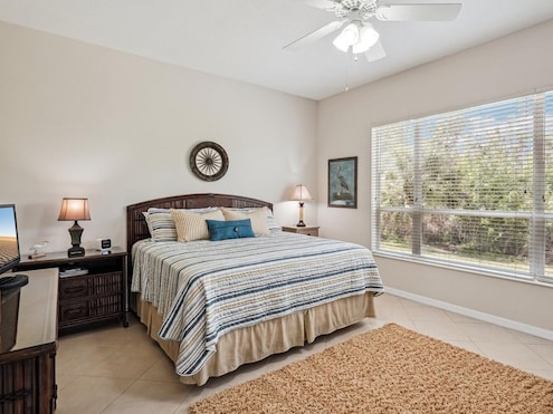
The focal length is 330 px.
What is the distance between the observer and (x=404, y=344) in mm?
2667

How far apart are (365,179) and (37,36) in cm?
387

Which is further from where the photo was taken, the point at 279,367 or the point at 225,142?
the point at 225,142

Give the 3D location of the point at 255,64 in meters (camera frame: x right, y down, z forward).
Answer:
(-0.23, -1.67, 3.79)

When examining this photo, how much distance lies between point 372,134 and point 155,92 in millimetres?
2736

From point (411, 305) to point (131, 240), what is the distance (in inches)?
126

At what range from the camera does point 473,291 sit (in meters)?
3.22

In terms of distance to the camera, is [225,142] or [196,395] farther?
[225,142]

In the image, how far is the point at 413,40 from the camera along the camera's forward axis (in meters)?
3.02

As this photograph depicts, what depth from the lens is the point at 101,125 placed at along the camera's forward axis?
11.6 ft

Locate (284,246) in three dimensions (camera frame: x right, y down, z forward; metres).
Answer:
(0.09, 0.36, 3.08)

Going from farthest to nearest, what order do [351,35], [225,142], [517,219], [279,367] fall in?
[225,142]
[517,219]
[279,367]
[351,35]

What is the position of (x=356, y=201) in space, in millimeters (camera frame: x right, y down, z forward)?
(1159, -82, 4561)

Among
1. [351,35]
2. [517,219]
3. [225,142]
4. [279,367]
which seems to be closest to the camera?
[351,35]

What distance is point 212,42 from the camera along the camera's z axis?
328 cm

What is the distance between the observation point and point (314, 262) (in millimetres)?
2686

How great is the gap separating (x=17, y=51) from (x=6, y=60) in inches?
4.9

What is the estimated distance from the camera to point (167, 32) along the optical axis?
3.11m

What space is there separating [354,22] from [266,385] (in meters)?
2.46

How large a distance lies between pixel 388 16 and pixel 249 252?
2029 mm

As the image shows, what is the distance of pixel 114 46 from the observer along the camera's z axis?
3470 millimetres

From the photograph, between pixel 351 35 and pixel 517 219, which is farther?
pixel 517 219

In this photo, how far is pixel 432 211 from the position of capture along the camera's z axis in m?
3.60
